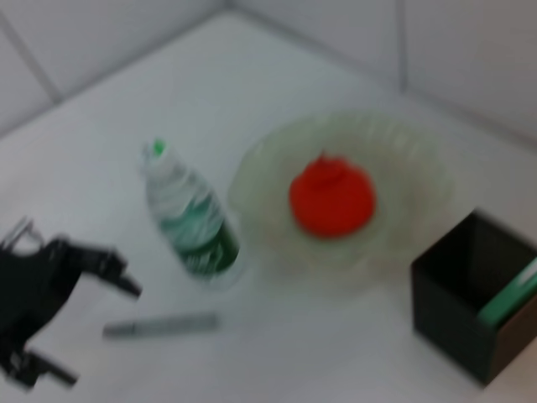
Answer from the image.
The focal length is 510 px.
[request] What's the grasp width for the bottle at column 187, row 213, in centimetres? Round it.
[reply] 6
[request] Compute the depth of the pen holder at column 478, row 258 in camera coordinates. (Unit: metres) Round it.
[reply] 0.40
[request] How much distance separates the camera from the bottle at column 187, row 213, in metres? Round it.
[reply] 0.42
